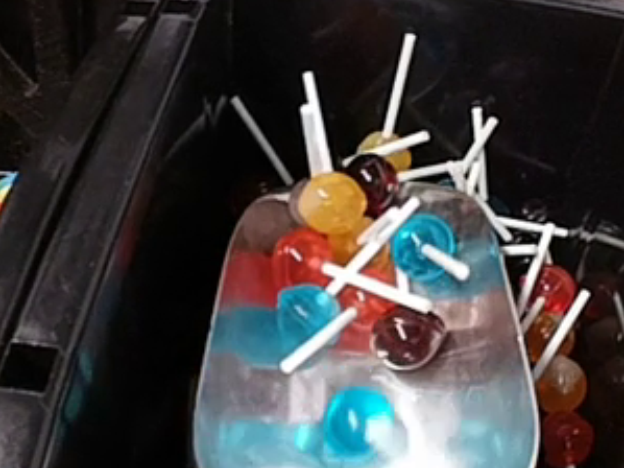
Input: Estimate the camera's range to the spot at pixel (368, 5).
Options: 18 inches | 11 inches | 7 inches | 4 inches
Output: 7 inches
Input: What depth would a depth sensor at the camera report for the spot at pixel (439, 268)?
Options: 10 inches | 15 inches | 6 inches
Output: 6 inches
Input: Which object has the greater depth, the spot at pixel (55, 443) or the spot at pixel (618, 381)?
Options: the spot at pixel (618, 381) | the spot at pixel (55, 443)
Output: the spot at pixel (618, 381)
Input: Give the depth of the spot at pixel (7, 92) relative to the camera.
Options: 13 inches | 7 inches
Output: 7 inches
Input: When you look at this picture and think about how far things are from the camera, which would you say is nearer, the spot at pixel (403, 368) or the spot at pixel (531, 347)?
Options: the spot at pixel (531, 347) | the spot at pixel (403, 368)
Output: the spot at pixel (403, 368)
